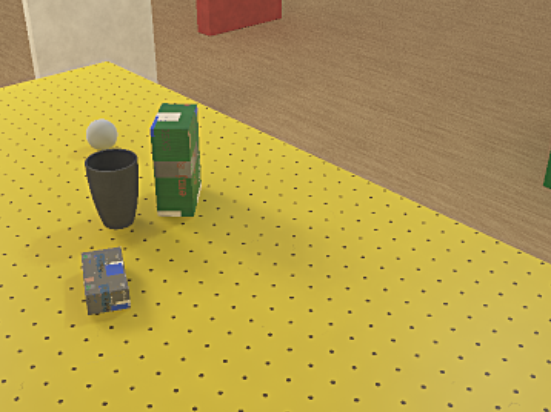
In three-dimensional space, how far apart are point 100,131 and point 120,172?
8.5 in
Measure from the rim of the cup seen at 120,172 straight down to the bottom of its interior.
3.0 in
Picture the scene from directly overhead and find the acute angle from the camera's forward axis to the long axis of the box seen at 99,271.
17 deg
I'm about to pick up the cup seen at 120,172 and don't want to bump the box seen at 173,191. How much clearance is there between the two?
0.6 in
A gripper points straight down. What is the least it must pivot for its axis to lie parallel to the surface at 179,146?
0 deg
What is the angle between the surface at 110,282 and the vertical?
90 deg
